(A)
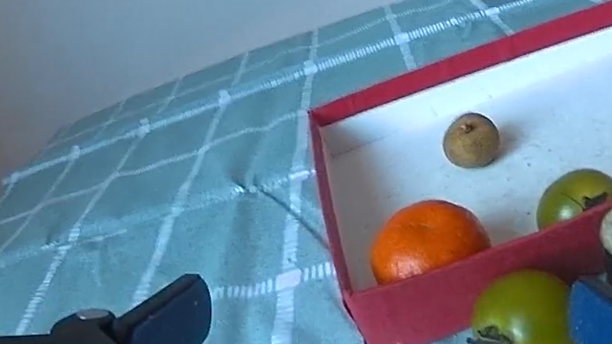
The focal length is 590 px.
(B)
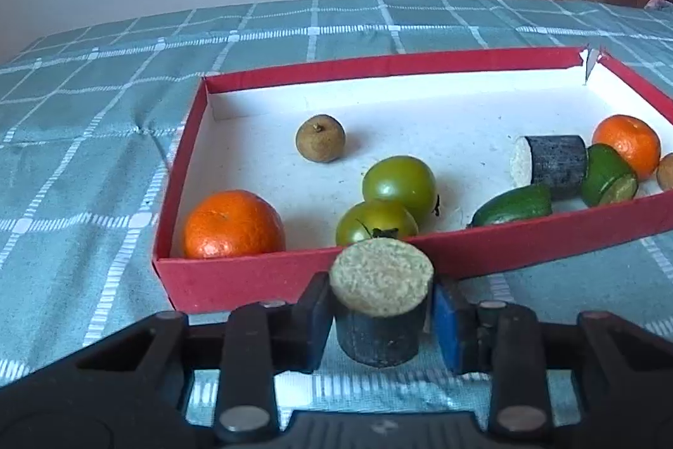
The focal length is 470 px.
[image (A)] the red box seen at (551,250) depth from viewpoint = 0.191 meters
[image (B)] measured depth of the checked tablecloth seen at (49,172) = 0.278 meters
